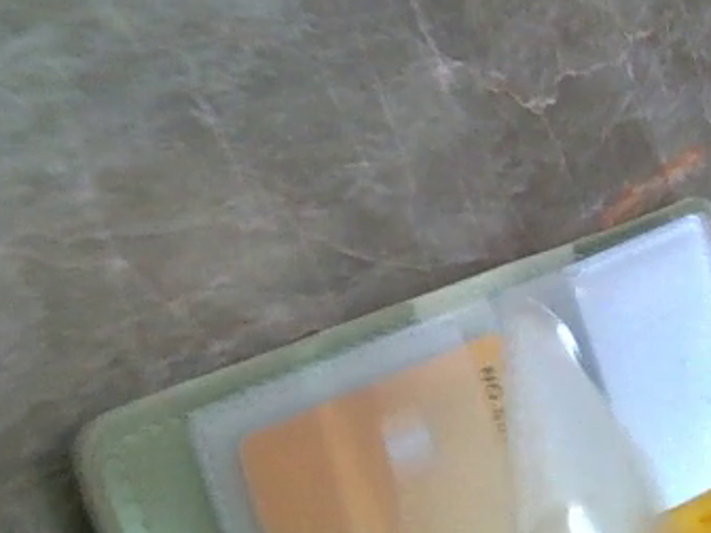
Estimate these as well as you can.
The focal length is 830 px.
<question>how much further is the surface at column 667, row 161 than the orange credit card @ column 331, row 512 from the cam
Answer in centimeters. Reply in plain English.</question>
<answer>It's 7.8 cm deeper.</answer>
<question>how much further is the surface at column 648, row 250 than the surface at column 339, row 517 from the cam
Answer in centimeters. Reply in plain English.</question>
<answer>It's 5.9 cm deeper.</answer>
<question>Depth to the surface at column 278, row 421, please. Answer in centimeters. Reply in plain English.</question>
<answer>Roughly 11.9 cm from the viewpoint.</answer>
<question>Please report the distance between the lens and the surface at column 274, row 485. Answer in centimeters. Reply in plain English.</question>
<answer>Looks like 11.6 cm.</answer>
<question>What is the depth value of the surface at column 94, row 432? Answer in centimeters. Reply in plain English.</question>
<answer>10.3 cm from the camera.</answer>
<question>Is the surface at column 191, row 252 more distant from the camera than 27 cm? (Y/N)</question>
<answer>N</answer>
